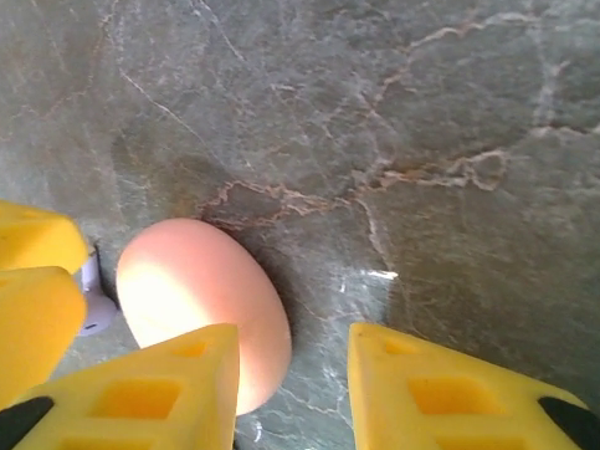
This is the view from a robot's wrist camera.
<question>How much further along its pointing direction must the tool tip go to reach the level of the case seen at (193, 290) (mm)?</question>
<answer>Measured along the approach axis, the fingertips are short of the case seen at (193, 290) by 10 mm.</answer>
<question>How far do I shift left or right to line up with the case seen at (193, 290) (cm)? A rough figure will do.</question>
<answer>Measured sideways from the fingers, the position of the case seen at (193, 290) is 2 cm to the left.</answer>
